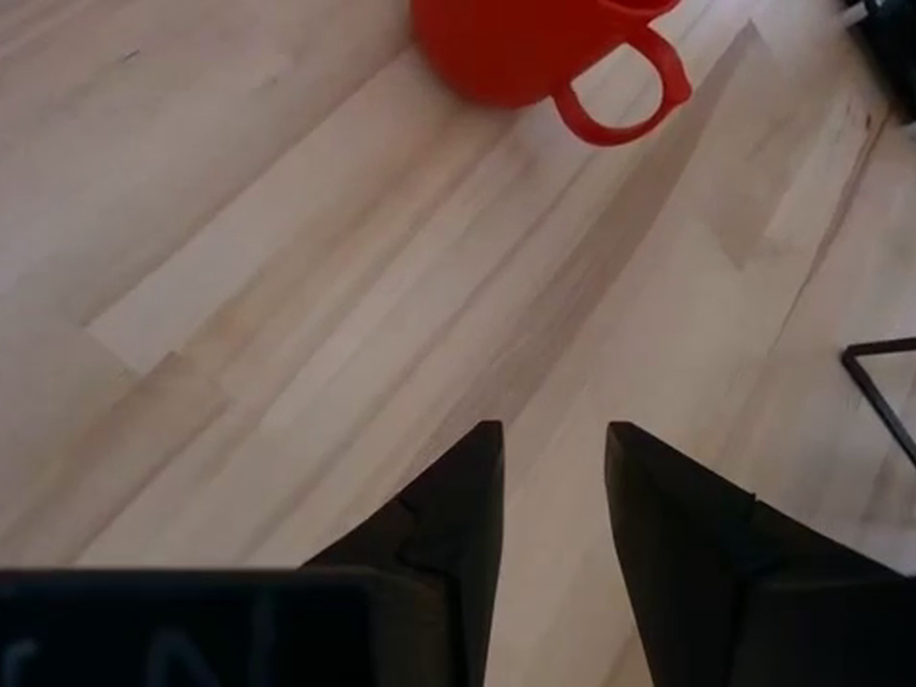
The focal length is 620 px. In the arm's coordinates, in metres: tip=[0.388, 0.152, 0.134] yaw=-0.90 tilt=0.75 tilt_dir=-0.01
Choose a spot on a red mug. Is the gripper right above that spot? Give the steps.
Red mug: pixel (508, 48)
Where the gripper would land: (342, 472)
Offset right in the image ≈ 0.043 m
Offset up in the image ≈ 0.164 m
Image right, in the arm's axes = (cos(yaw), sin(yaw)) = (cos(-0.90), sin(-0.90)) = (0.622, -0.783)
Image up, in the arm's axes = (-sin(yaw), cos(yaw)) = (0.783, 0.622)
Move = offset right × image right + offset up × image up = 0.043 × (0.622, -0.783) + 0.164 × (0.783, 0.622) = (0.155, 0.068) m
New position = tip + move = (0.388, 0.152) + (0.155, 0.068) = (0.543, 0.220) m
Distance to move = √(0.155² + 0.068²) = 0.169 m
Lined up (within 0.02 m)? 0.169 ≥ 0.02, so no
